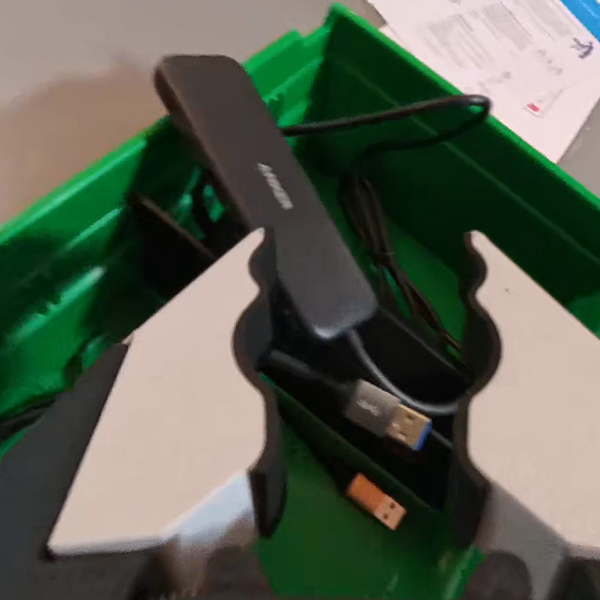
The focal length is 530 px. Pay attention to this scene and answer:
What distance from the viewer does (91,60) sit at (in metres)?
0.34

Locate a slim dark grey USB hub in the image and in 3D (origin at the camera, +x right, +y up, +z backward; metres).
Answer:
(264, 180), at (-0.011, 0.045, -0.199)

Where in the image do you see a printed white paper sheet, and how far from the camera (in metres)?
(484, 16), 0.450 metres

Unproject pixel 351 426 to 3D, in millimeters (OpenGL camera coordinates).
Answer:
(27, -59, -254)

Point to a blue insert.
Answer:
[422, 434]

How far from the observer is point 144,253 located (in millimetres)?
256

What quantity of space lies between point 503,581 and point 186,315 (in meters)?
0.07

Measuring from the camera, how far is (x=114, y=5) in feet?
1.20

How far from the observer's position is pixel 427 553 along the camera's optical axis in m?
0.26

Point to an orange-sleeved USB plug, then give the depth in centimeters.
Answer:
(377,501), 25.7 centimeters

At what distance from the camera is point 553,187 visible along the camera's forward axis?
25.0 centimetres

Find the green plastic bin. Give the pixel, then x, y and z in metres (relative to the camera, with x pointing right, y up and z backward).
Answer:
[593, 214], at (0.148, 0.043, -0.246)

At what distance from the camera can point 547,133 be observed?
405 mm

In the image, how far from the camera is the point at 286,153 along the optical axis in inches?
8.20

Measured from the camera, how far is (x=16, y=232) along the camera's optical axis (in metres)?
0.18

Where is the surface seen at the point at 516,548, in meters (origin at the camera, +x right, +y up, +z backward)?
(0.029, -0.032, -0.067)
